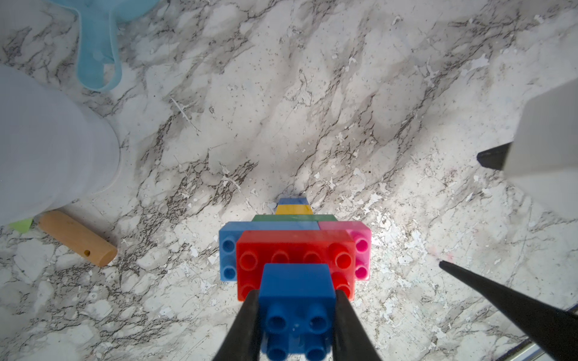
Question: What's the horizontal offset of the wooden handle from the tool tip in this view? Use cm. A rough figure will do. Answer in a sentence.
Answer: The lateral offset of the wooden handle from the gripper fingertips is 23 centimeters left.

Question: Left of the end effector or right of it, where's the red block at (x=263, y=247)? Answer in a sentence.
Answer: The side of the gripper that the red block at (x=263, y=247) is on is the left.

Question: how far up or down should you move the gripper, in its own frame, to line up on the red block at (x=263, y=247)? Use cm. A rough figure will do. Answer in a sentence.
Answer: The up/down move of the end effector in its own frame that lines it up with the red block at (x=263, y=247) is 2 centimeters up.

